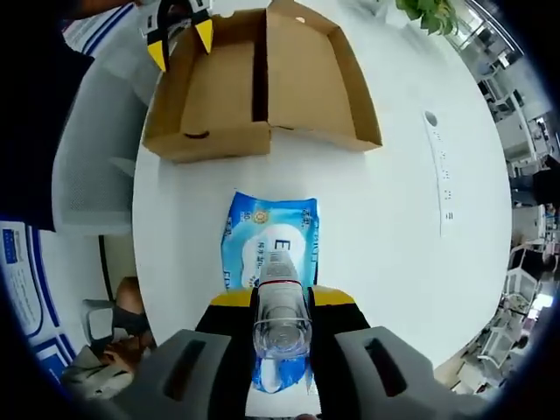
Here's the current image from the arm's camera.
### What's the z-distance of the spot at pixel x=403, y=127 from the camera?
A: 5.4 in
B: 10.5 in
C: 20.4 in
B: 10.5 in

### Estimate how far the spot at pixel x=295, y=190 lies from the spot at pixel x=313, y=192 in the physical scene.
A: 1.0 in
B: 0.5 in
C: 4.9 in
D: 2.2 in
A: 1.0 in

### what is distance between the spot at pixel x=388, y=234 and the spot at pixel x=205, y=76
A: 2.3 in
B: 8.7 in
C: 4.5 in
D: 16.9 in
D: 16.9 in

### What distance separates the spot at pixel x=313, y=192 from the camera?
A: 18.7 in
B: 10.0 in
B: 10.0 in

### Where along the depth axis is the spot at pixel x=388, y=234, counting from the camera?
A: 3.6 in
B: 9.9 in
C: 2.1 in
D: 5.9 in
B: 9.9 in

### Work out how far the spot at pixel x=213, y=154 is from the camera's viewpoint.
A: 14.2 in
B: 9.2 in
B: 9.2 in

### So how far away from us is the spot at pixel x=295, y=190 in this picture?
A: 10.0 in
B: 4.9 in
C: 20.5 in
D: 2.4 in
A: 10.0 in

### What distance separates the spot at pixel x=374, y=245 from the camera?
A: 9.8 in
B: 5.0 in
A: 9.8 in

